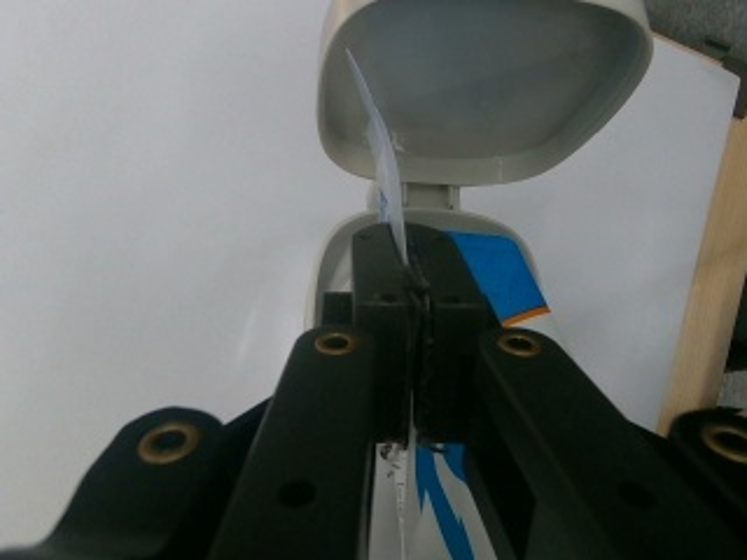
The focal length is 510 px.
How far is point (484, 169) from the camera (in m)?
0.16
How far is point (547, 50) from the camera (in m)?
0.11
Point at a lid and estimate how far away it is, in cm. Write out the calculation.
Location: (503, 75)
Edge pixels: (318, 92), (631, 92)
Size in pixels = 631 − 318 = 313 px
Actual size ≈ 7.3 cm
Distance from the camera = focal length × actual size / size in pixels = 510 × 7.3 / 313 = 11.9 cm
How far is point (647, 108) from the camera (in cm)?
30.9
